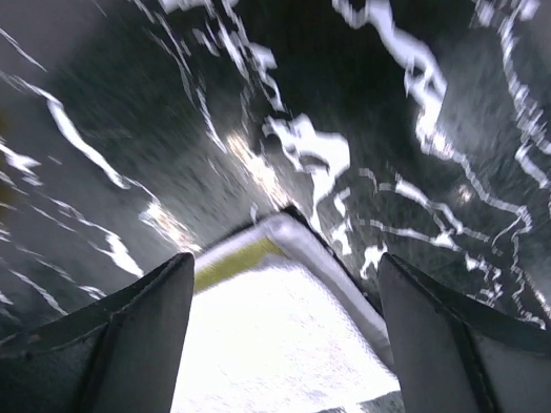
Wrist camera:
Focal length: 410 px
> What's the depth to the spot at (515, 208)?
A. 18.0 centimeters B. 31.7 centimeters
A. 18.0 centimeters
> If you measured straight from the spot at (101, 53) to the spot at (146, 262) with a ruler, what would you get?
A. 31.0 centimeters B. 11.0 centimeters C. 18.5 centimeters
B. 11.0 centimeters
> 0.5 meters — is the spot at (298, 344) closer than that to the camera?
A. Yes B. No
A. Yes
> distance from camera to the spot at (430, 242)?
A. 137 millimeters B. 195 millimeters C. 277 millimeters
B. 195 millimeters
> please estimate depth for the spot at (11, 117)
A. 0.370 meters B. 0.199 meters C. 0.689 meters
B. 0.199 meters
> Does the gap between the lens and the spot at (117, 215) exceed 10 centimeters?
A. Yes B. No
A. Yes
